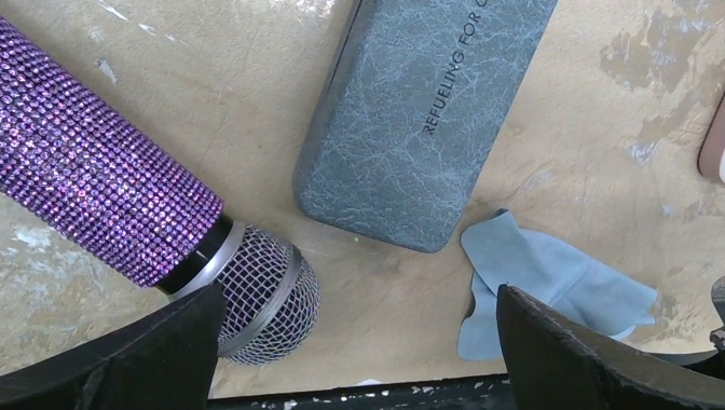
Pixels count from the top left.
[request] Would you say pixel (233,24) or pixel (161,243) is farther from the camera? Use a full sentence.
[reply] Looking at pixel (233,24) and pixel (161,243), the one further back is pixel (233,24).
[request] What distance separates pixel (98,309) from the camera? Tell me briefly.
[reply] Looking through the camera, pixel (98,309) is about 19.1cm away.
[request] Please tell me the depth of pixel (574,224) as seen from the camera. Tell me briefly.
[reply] The scene depth at pixel (574,224) is 25.2cm.
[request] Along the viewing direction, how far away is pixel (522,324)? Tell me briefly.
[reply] Pixel (522,324) sits 12.0cm from the camera.
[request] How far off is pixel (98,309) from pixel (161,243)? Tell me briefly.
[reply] Measured in 3D, the distance from pixel (161,243) to pixel (98,309) is 6.8cm.
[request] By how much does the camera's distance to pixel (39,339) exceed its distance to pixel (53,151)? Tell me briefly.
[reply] Pixel (39,339) sits deeper in the scene than pixel (53,151), by 5.1cm.
